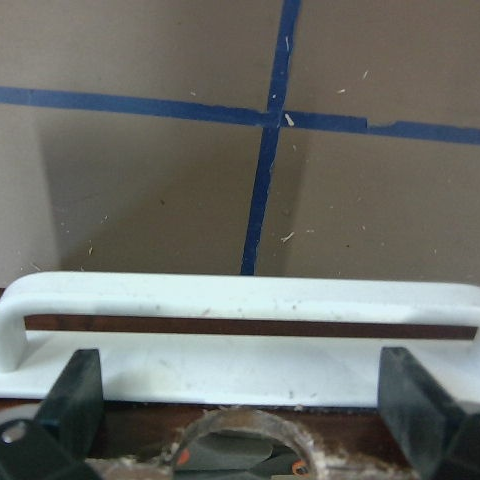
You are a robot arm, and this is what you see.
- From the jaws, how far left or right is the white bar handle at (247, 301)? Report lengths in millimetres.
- Probably 2 mm to the right.
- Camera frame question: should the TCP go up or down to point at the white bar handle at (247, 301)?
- Up, in the image.
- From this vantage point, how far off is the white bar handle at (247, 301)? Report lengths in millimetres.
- 143 mm from the camera.
